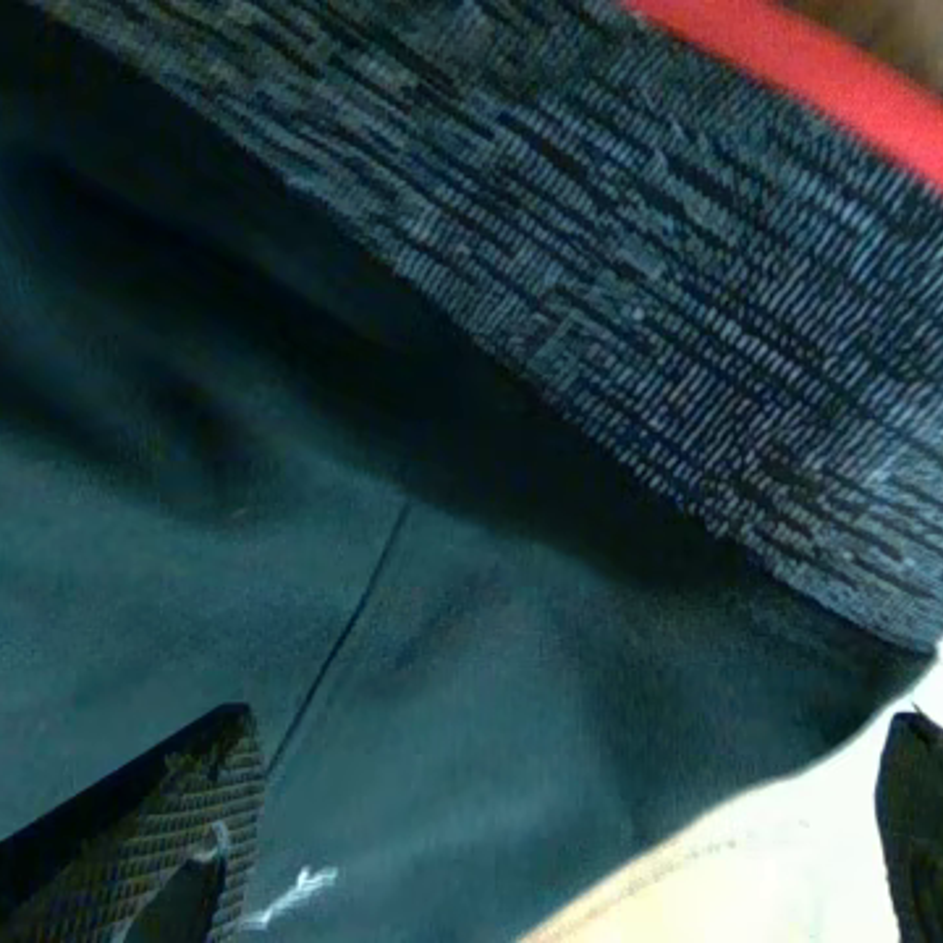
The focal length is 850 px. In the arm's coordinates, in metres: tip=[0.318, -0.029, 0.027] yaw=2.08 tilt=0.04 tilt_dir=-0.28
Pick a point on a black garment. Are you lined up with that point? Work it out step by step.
Black garment: at (155, 485)
Where the gripper would land: (578, 604)
Error right in the image ≈ -0.061 m
Error up in the image ≈ 0.016 m
Image right, in the arm's axes = (cos(yaw), sin(yaw)) = (cos(2.08), sin(2.08)) = (-0.487, 0.873)
Image up, in the arm's axes = (-sin(yaw), cos(yaw)) = (-0.873, -0.487)
Move = error right × image right + error up × image up = -0.061 × (-0.487, 0.873) + 0.016 × (-0.873, -0.487) = (0.016, -0.061) m
New position = tip + move = (0.318, -0.029) + (0.016, -0.061) = (0.334, -0.090) m
Distance to move = √(0.016² + (-0.061)²) = 0.063 m
Lined up (within 0.02 m)? 0.063 ≥ 0.02, so no
